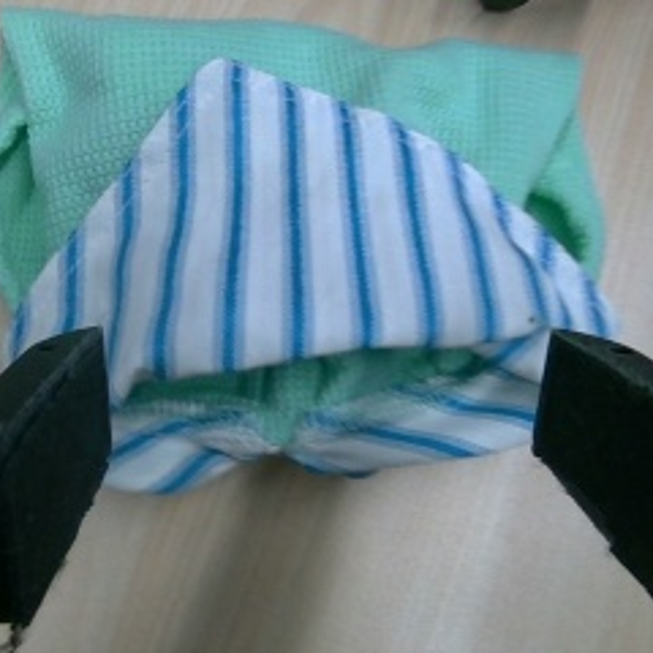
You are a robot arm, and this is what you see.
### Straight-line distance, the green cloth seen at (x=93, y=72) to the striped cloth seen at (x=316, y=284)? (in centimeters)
approximately 8.5 centimeters

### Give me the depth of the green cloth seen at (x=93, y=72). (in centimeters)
approximately 15.3 centimeters

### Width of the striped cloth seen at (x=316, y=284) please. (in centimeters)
approximately 10.3 centimeters

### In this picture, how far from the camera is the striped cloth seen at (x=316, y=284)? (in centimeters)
approximately 12.4 centimeters

